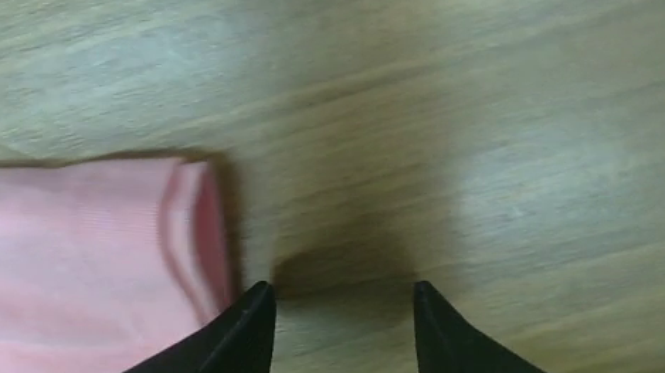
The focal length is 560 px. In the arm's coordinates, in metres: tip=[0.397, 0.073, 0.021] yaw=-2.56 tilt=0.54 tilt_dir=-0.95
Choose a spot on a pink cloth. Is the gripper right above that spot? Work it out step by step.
Pink cloth: pixel (53, 278)
Spot straight below the gripper: (342, 285)
Error right in the image ≈ -0.081 m
Error up in the image ≈ 0.003 m
Image right, in the arm's axes = (cos(yaw), sin(yaw)) = (cos(-2.56), sin(-2.56)) = (-0.836, -0.549)
Image up, in the arm's axes = (-sin(yaw), cos(yaw)) = (0.549, -0.836)
Move = error right × image right + error up × image up = -0.081 × (-0.836, -0.549) + 0.003 × (0.549, -0.836) = (0.069, 0.042) m
Goal = tip + move = (0.397, 0.073) + (0.069, 0.042) = (0.466, 0.115) m
Distance to move = √(0.069² + 0.042²) = 0.081 m
Lined up (within 0.02 m)? 0.081 ≥ 0.02, so no
